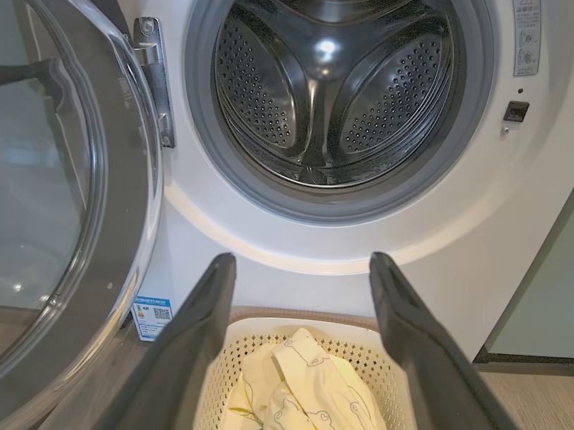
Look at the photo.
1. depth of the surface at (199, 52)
About 36.3cm
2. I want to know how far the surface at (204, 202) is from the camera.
About 46.7cm
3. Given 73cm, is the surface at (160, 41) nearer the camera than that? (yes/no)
Yes
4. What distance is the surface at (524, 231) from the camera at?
About 42.8cm
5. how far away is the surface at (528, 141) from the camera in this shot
About 37.6cm
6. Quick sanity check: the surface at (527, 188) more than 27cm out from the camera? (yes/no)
Yes
